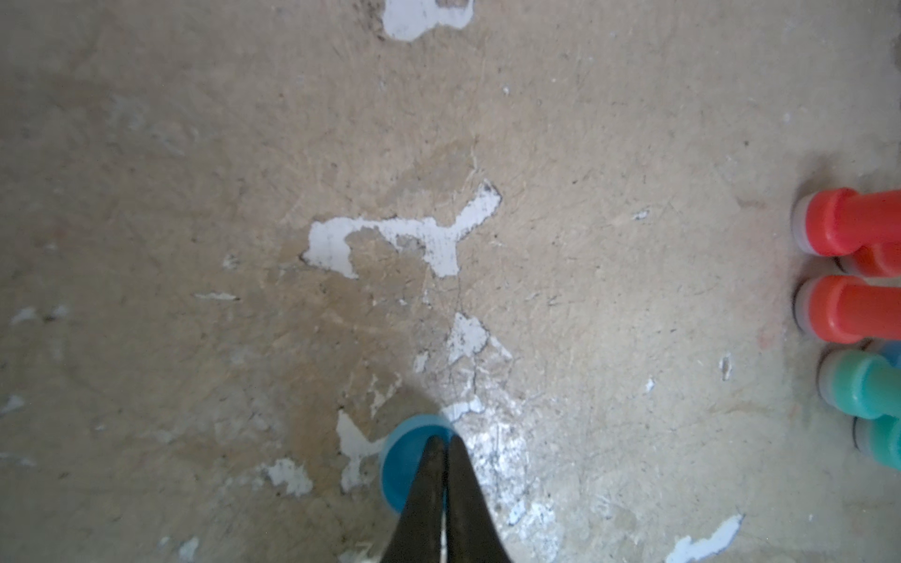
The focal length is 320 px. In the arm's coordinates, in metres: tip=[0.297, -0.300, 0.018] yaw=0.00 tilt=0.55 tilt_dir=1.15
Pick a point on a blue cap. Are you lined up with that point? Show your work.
Blue cap: pixel (397, 471)
Where the gripper would land: (442, 445)
Gap right in the picture ≈ -0.015 m
Gap up in the picture ≈ -0.002 m
Picture right, in the arm's axes = (cos(yaw), sin(yaw)) = (cos(0.00), sin(0.00)) = (1.000, 0.000)
Picture up, in the arm's axes = (-sin(yaw), cos(yaw)) = (0.000, 1.000)
Move = gap right × picture right + gap up × picture up = -0.015 × (1.000, 0.000) + (-0.002) × (0.000, 1.000) = (-0.015, -0.002) m
New position = tip + move = (0.297, -0.300) + (-0.015, -0.002) = (0.282, -0.302) m
Distance to move = √((-0.015)² + (-0.002)²) = 0.015 m
Lined up (within 0.02 m)? 0.015 < 0.02, so yes
